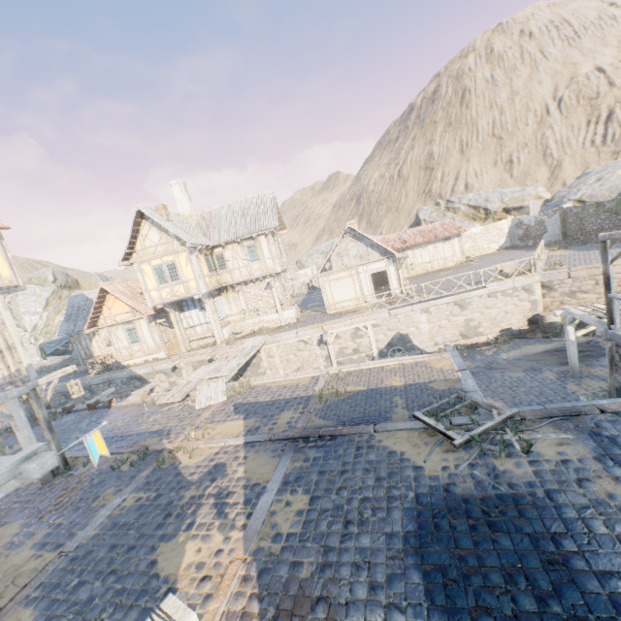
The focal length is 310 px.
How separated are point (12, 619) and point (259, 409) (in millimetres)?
6504

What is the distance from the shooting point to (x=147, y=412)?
13.0m

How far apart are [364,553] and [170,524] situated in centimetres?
411

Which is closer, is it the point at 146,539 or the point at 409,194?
the point at 146,539

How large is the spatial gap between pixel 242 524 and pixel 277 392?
5737 mm

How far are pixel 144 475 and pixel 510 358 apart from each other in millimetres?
17206

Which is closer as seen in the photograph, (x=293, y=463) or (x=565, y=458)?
(x=565, y=458)

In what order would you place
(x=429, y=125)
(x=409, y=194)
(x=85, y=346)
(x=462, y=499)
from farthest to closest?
(x=429, y=125) → (x=409, y=194) → (x=85, y=346) → (x=462, y=499)

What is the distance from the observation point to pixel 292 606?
4277 millimetres

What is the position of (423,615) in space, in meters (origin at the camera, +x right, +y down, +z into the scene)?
(1.39, 3.74, 3.80)

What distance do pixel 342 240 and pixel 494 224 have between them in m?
20.6

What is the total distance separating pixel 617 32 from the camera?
196ft

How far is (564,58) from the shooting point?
61.8 metres

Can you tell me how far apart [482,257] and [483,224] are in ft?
20.1

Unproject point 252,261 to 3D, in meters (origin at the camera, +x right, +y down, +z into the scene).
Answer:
(-4.24, -3.60, 22.78)

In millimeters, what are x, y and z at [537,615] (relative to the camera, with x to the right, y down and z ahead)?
(2578, 3472, 3533)

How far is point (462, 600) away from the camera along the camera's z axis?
386 cm

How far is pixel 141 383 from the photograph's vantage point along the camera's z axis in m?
21.9

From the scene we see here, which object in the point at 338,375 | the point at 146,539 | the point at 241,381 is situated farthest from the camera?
the point at 241,381

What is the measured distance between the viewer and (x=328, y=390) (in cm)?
1065

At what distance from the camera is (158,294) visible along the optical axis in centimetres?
2053

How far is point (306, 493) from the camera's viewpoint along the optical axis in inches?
247

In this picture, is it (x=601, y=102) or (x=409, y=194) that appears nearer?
(x=601, y=102)
